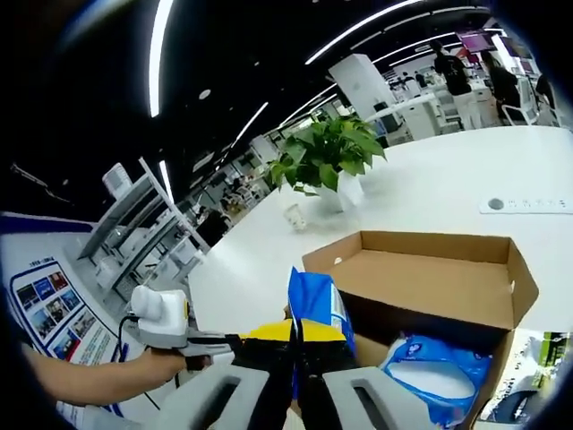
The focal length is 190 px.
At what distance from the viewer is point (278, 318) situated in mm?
386

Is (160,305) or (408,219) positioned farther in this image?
(408,219)

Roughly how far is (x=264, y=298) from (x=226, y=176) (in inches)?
226.13

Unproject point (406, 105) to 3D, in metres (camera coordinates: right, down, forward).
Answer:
(1.671, -1.892, 2.008)

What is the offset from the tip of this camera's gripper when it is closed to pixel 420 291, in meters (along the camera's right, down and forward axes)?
(0.135, 0.015, 0.050)

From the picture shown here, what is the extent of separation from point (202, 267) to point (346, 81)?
18.533 feet

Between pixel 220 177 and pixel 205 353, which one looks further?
pixel 220 177

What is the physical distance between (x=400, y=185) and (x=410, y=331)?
0.473 meters

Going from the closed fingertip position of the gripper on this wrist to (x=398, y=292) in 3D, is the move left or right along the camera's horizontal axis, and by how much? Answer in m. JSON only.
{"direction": "right", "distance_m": 0.112}

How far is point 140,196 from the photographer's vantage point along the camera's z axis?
1.802 meters

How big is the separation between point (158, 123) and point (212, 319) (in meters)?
3.242

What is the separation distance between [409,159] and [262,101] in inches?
202.03

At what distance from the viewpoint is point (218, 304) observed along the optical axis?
1.974 feet

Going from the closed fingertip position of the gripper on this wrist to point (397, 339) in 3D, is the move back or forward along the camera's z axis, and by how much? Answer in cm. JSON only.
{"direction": "forward", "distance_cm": 5.2}

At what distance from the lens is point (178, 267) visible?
6.237ft

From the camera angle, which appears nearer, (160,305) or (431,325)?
(431,325)

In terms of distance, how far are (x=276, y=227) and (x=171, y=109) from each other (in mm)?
2938

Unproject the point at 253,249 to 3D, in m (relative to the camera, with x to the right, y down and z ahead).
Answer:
(-0.181, 0.081, 0.826)

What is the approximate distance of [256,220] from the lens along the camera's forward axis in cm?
123.7

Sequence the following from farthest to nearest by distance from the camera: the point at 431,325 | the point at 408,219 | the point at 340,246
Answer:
the point at 408,219 > the point at 340,246 > the point at 431,325

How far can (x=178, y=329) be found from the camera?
0.161m

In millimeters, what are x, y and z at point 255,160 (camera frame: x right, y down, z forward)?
(-1207, -2187, 5507)

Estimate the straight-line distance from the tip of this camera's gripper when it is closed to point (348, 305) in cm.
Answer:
14.0

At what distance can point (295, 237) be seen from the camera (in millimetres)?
667

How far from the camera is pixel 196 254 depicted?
129.6 centimetres

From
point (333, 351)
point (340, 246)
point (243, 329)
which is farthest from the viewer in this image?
point (243, 329)

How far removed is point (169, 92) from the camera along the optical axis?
1.669 metres
